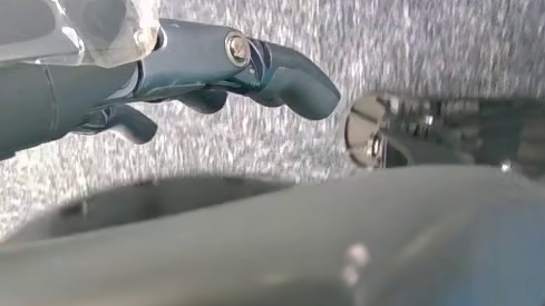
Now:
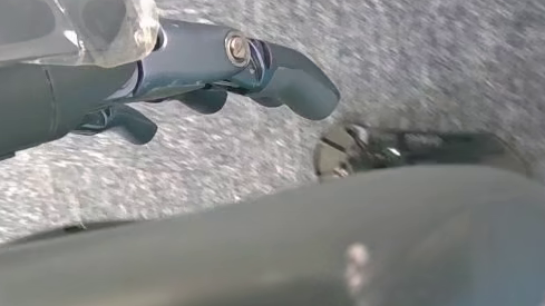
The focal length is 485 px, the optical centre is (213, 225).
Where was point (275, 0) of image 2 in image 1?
out of view
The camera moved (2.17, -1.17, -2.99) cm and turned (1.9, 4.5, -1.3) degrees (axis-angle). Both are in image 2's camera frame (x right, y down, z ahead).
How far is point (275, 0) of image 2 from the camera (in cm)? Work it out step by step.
Match in image 1: out of view, so can't triangulate
Depth by eye: about 36.0 cm
